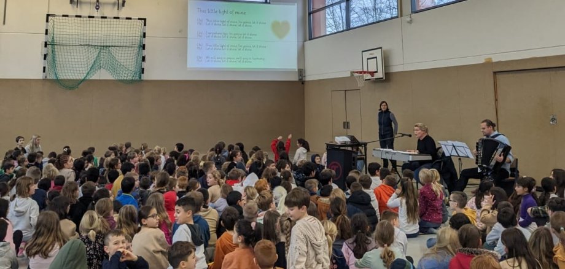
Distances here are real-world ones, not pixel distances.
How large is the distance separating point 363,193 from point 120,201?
244 centimetres

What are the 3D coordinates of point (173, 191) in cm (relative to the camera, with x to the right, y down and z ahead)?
(-116, 61, 419)

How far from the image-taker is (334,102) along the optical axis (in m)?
11.4

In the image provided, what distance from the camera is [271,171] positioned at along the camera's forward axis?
518cm

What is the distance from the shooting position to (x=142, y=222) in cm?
295

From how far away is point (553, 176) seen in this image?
4395 mm

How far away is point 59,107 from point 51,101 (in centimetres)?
27

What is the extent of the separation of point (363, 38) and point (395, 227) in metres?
8.17

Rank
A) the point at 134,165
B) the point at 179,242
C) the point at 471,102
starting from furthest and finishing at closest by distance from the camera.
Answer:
the point at 471,102, the point at 134,165, the point at 179,242

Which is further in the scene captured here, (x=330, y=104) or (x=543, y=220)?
(x=330, y=104)

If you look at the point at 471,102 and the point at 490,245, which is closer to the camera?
the point at 490,245

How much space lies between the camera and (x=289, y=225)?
2.83m

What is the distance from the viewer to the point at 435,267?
254 cm

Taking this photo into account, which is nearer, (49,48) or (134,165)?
(134,165)

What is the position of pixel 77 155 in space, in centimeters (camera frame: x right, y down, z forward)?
(-568, 59, 1084)

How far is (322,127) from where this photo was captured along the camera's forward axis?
11930mm

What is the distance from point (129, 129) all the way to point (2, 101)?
10.6ft

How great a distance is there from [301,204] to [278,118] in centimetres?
984

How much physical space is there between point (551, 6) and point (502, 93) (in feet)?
5.64

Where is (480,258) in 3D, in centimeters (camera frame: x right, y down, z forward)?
(103, 65, 204)

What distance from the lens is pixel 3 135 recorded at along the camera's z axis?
34.2 feet

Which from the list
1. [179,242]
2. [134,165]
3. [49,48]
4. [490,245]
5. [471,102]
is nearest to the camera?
[179,242]

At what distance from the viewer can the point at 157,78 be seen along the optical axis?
11352 millimetres
